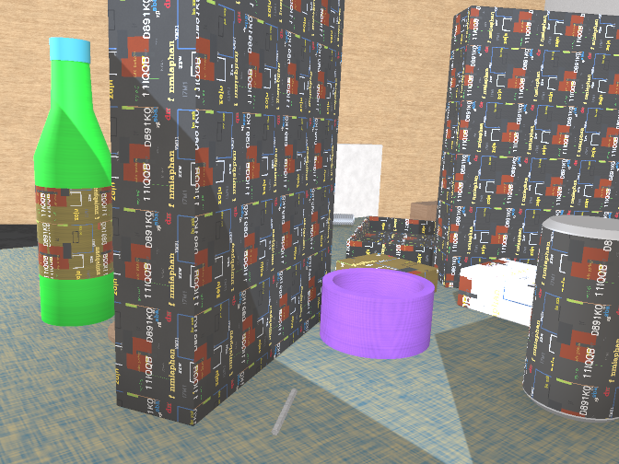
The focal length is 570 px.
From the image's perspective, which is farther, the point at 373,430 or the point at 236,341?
the point at 236,341

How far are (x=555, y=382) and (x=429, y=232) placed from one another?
1.926 ft

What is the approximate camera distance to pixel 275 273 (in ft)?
1.34

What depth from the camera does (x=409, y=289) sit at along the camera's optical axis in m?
0.49

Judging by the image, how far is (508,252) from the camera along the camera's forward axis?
0.63 meters

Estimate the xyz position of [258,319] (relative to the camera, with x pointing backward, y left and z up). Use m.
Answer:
(-0.391, 0.035, -0.061)

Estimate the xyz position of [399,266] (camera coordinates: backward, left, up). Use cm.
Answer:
(-61.0, -9.7, -3.7)

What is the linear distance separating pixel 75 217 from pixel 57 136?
65mm

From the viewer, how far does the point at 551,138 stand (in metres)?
0.61

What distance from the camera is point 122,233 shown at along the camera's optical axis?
1.066 feet

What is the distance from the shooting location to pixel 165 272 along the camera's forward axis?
0.32 meters

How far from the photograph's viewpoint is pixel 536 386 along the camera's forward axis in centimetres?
36.4

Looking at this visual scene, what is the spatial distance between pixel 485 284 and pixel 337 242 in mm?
334

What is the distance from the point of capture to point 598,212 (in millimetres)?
629

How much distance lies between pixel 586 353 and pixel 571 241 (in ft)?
0.22

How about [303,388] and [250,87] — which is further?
[303,388]

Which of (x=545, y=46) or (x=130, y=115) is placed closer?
(x=130, y=115)
